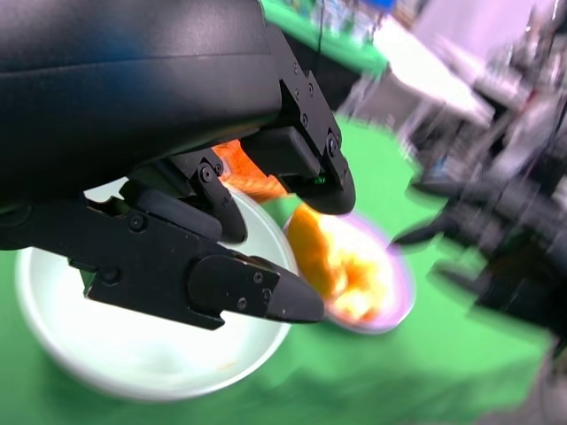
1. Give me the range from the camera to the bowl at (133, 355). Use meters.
Estimated at 0.286m.
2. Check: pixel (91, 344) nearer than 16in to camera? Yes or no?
yes
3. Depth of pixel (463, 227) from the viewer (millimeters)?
Roughly 293mm.
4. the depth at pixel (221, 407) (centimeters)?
Depth: 29.7cm.
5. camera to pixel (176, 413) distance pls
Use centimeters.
28.0cm or so.
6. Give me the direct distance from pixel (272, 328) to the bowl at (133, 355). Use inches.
Just about 4.6in.
